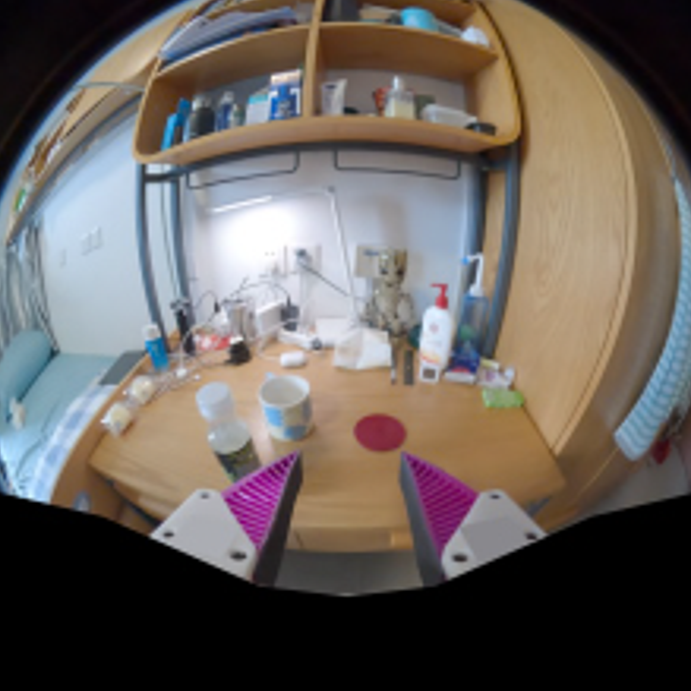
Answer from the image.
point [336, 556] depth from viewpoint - 0.759 m.
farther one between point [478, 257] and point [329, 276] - Point [329, 276].
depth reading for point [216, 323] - 0.783 m.
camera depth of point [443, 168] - 0.598 m.
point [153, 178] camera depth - 0.459 m.
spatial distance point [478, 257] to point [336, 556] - 1.030 m.
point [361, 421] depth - 0.473 m.
